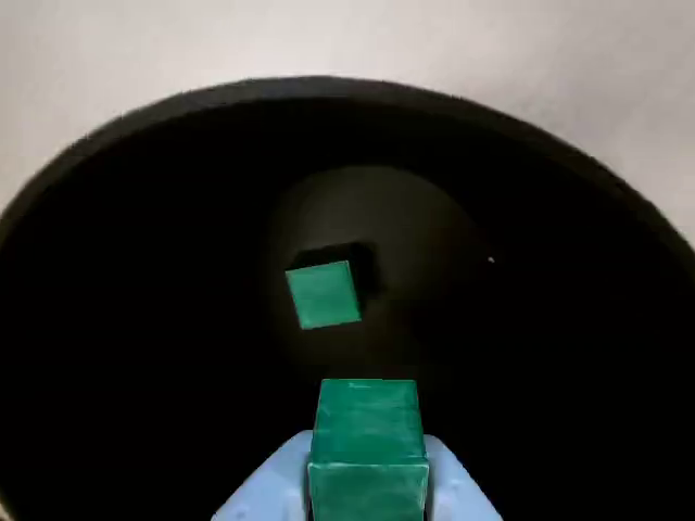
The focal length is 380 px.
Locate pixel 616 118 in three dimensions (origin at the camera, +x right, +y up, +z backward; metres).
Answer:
(0.086, 0.048, -0.108)

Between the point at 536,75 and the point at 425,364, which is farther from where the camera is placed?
the point at 425,364

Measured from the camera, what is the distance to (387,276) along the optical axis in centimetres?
13.8

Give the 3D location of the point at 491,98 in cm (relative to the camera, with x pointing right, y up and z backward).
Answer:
(5.1, 5.5, -11.1)

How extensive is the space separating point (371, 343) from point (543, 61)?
106mm

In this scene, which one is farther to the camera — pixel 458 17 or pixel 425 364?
pixel 425 364

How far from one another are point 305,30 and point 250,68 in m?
0.020

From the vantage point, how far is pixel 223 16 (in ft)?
0.378

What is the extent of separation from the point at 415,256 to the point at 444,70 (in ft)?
0.189

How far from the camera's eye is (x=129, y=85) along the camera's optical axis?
12.6 centimetres

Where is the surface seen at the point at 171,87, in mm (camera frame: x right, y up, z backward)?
(-48, 65, -124)

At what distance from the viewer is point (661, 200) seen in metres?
0.112

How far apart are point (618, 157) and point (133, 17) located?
0.505 feet

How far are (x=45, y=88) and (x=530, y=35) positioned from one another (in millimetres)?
155

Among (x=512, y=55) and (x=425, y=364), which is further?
(x=425, y=364)

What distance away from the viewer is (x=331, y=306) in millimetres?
120

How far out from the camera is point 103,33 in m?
0.120

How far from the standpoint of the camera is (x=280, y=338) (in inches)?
6.04

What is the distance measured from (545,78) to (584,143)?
22 mm

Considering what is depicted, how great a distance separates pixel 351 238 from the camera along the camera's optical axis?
13.3 cm

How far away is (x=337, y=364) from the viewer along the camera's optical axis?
0.510 feet
